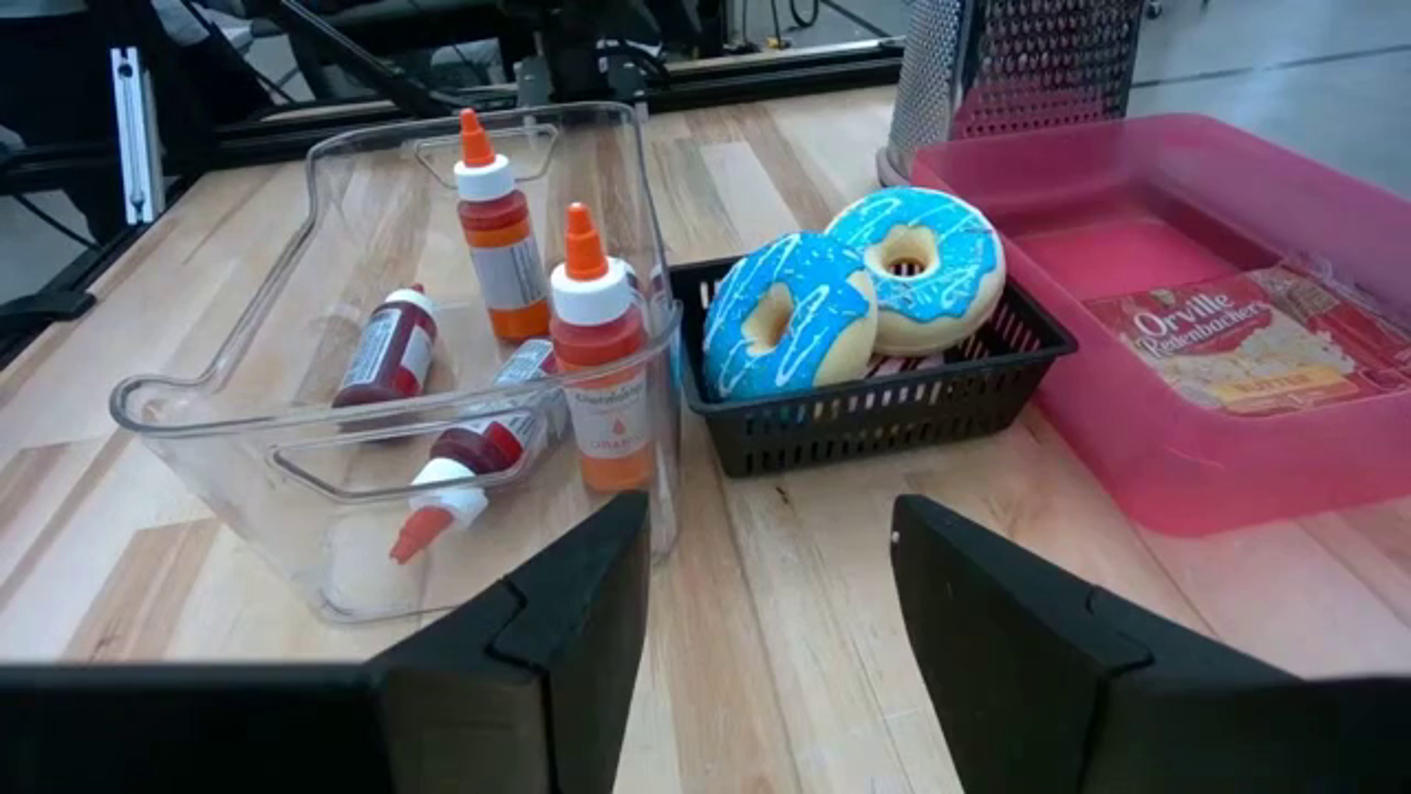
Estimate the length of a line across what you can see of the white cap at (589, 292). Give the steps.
True span ≈ 2.8 cm
Endpoints: (554, 299), (632, 285)
Span in the image = √((632 - 554)² + (299 - 285)²) = 79 px
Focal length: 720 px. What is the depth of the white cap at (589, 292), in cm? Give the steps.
Distance from the camera = focal length × true span / span in the image = 720 × 2.8 / 79 = 25.5 cm
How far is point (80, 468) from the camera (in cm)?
34.3
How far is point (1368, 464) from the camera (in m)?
0.253
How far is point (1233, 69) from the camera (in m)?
3.001
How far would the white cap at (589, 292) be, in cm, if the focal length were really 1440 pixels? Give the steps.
Distance from the camera = focal length × true span / span in the image = 1440 × 2.8 / 79 = 51.0 cm
